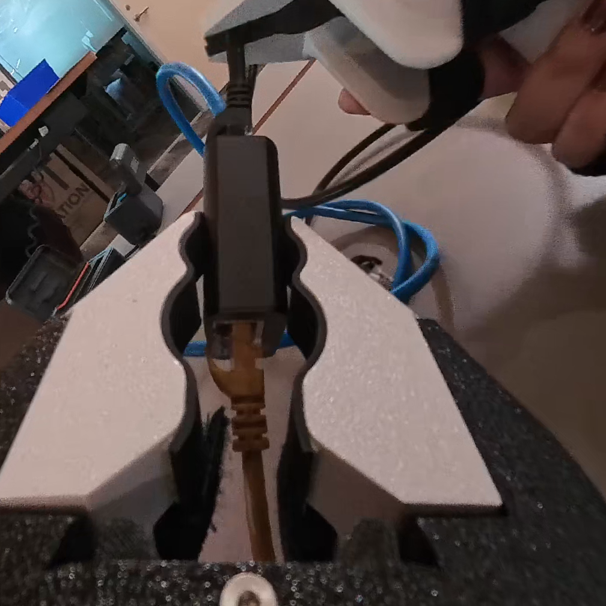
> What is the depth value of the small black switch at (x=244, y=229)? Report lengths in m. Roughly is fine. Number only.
0.12
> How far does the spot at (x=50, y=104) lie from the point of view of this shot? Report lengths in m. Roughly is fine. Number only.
1.50
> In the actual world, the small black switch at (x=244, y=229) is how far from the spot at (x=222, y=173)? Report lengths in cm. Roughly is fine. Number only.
2
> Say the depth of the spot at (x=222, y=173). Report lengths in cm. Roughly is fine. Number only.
13
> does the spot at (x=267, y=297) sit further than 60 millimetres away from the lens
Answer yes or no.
Yes.
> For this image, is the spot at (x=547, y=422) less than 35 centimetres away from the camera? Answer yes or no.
Yes.
